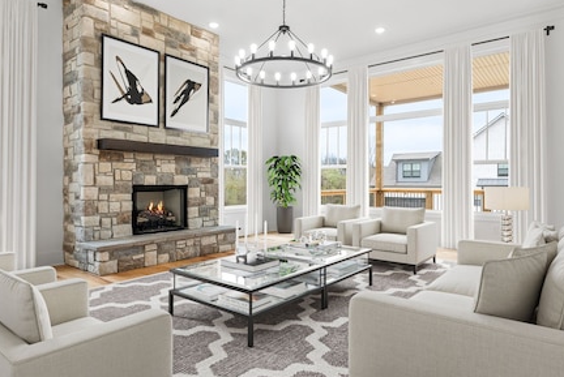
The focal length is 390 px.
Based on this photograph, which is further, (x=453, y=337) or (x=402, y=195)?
(x=402, y=195)

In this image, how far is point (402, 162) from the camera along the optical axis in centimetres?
697

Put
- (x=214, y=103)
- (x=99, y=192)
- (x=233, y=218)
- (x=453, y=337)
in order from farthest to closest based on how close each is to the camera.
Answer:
1. (x=233, y=218)
2. (x=214, y=103)
3. (x=99, y=192)
4. (x=453, y=337)

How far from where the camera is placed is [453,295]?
7.76ft

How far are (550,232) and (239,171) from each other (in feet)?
19.0

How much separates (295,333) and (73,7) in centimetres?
462

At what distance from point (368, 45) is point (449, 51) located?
129cm

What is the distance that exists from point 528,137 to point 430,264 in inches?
89.1

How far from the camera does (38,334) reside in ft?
4.61

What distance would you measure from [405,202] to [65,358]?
254 inches

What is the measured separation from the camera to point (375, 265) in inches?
190

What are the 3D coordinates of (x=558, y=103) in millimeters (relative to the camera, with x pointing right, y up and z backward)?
(3744, 1156, -5112)

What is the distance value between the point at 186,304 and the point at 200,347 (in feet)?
2.92

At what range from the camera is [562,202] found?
202 inches

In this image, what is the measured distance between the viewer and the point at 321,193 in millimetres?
7683

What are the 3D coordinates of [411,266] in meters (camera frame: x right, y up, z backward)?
(1.57, -0.94, -4.65)

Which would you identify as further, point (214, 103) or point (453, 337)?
point (214, 103)

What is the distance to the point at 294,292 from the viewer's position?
308cm

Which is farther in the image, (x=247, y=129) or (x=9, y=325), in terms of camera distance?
(x=247, y=129)

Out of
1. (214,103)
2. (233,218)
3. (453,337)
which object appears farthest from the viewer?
(233,218)

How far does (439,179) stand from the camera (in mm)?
6586

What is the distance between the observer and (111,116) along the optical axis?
15.8ft

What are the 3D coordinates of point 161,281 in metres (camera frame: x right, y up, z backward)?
(-1.27, -0.97, -4.15)
